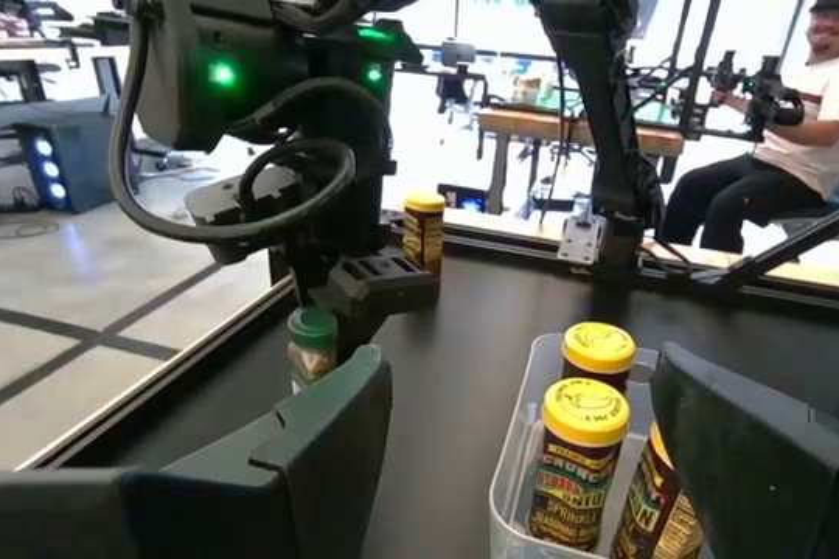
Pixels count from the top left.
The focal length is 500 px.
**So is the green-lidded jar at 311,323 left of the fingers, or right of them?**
left

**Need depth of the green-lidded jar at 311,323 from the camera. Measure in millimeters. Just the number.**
351

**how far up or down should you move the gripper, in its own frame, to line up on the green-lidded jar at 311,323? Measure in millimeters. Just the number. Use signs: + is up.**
-90

